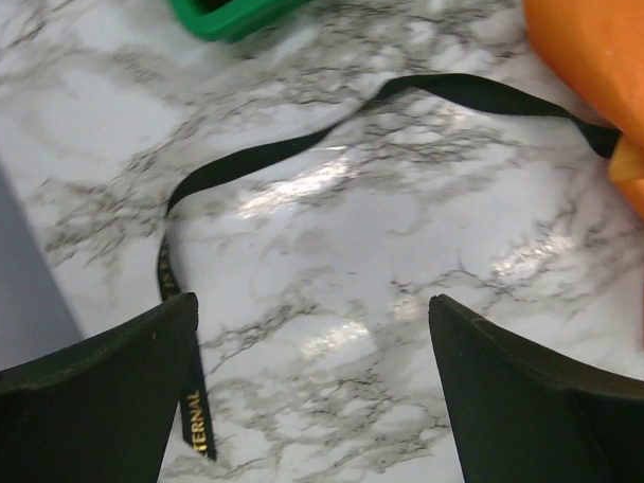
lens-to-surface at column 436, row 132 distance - 305 millimetres
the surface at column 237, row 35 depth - 292 millimetres
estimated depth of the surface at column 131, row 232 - 324 millimetres
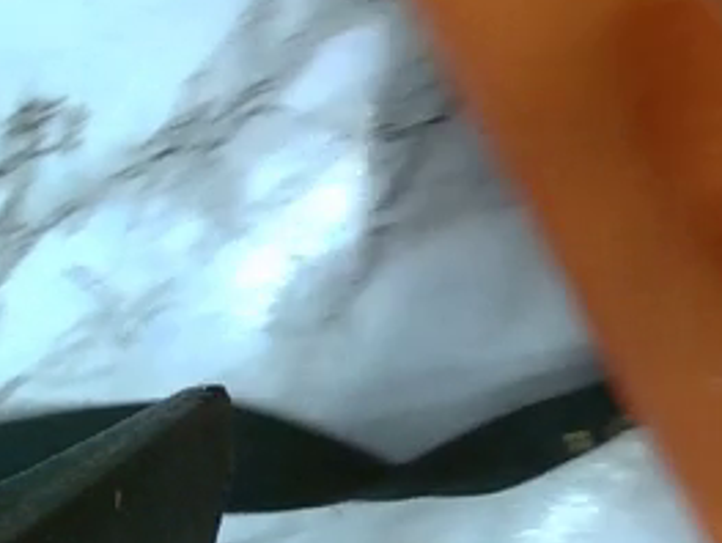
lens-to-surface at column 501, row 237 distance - 189 millimetres
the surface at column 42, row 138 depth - 203 millimetres
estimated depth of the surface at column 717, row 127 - 159 millimetres
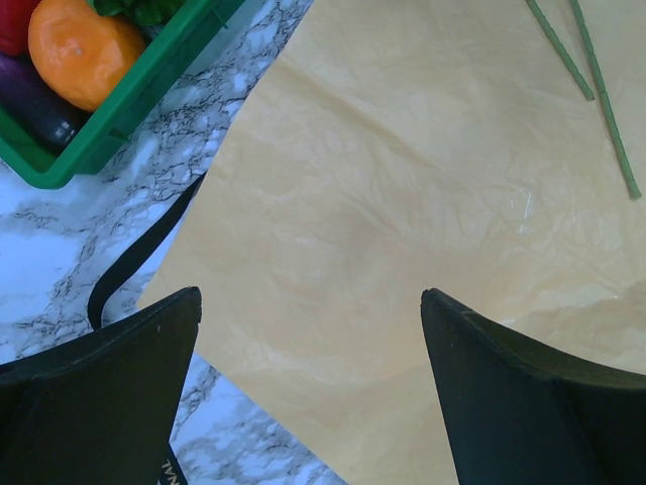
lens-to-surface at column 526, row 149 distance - 317 millimetres
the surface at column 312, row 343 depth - 337 millimetres
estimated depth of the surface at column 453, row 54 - 314 millimetres
